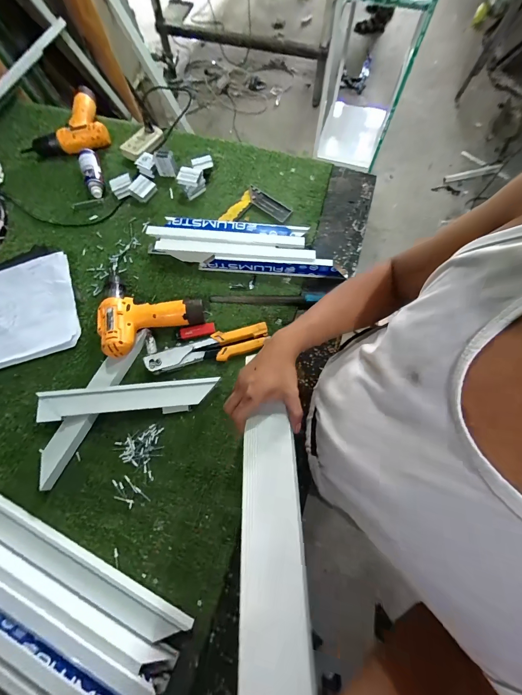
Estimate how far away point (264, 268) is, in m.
0.577
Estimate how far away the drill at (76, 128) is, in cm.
72.1
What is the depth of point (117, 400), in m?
0.489
